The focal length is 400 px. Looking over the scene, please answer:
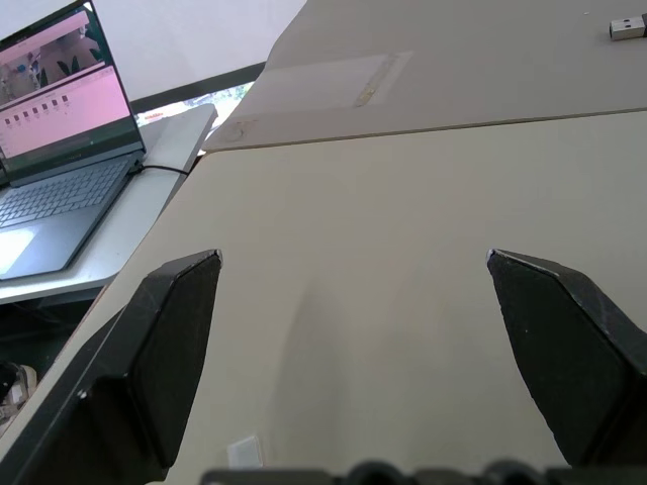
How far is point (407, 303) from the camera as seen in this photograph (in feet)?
0.469

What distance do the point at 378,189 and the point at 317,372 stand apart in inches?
3.98

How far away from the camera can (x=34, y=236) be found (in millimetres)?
575

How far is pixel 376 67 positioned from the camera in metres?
0.313

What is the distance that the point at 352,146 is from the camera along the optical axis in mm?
243

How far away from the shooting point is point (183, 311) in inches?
2.99

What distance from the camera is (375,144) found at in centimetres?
23.5

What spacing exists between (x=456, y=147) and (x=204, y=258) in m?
0.159

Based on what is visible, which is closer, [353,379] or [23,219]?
[353,379]

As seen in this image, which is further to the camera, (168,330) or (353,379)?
(353,379)

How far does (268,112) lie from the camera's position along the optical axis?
0.317 meters

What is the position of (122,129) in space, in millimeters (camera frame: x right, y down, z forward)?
(-325, -189, 651)

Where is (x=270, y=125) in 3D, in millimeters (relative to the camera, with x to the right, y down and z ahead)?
(-38, -89, 299)

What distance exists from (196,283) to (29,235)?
643 mm

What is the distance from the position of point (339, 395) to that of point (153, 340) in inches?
3.19

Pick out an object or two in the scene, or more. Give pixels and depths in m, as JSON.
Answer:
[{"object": "laptop", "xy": [61, 172], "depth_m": 0.732}]

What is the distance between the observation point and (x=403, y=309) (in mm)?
142

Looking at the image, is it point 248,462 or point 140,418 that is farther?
point 248,462
